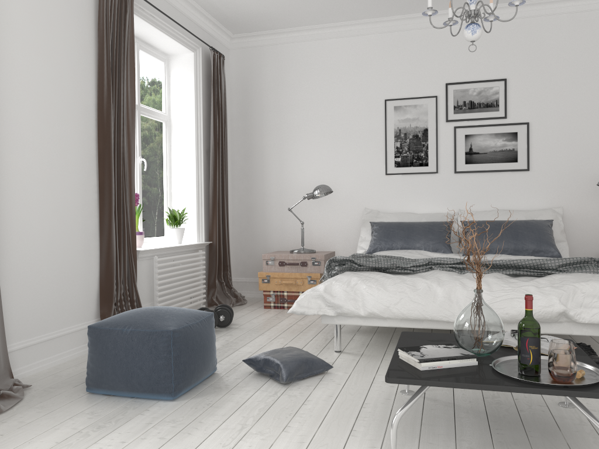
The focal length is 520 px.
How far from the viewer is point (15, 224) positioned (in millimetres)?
3024

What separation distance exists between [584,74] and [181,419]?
488cm

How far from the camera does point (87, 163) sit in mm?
3636

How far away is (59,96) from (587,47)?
4760 mm

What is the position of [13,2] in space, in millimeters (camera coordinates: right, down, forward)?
(-1666, -1294, 3025)

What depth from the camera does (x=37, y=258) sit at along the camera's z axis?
10.5ft

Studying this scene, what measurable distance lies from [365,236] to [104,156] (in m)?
2.66

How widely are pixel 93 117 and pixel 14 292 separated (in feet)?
4.46

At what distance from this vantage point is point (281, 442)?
2.13 metres

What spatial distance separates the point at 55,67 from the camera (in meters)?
3.35

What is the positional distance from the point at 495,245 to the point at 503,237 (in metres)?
0.11

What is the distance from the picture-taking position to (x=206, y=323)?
2.92 m

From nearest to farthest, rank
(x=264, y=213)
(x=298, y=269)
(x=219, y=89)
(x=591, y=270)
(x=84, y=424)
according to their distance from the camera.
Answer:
1. (x=84, y=424)
2. (x=591, y=270)
3. (x=298, y=269)
4. (x=219, y=89)
5. (x=264, y=213)

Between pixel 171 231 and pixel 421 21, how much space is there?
3372 millimetres

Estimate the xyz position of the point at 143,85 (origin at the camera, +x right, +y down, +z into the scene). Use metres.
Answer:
(-1.49, -1.34, 4.97)

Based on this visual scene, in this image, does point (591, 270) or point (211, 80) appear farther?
point (211, 80)

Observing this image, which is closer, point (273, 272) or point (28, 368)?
point (28, 368)

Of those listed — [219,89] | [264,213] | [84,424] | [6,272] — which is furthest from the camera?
[264,213]

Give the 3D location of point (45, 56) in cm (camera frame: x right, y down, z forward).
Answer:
(-160, -106, 326)

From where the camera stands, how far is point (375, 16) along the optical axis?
5452mm

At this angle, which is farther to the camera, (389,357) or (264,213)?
(264,213)

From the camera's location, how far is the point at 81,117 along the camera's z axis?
3.58 metres

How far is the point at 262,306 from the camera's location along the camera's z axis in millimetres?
5416
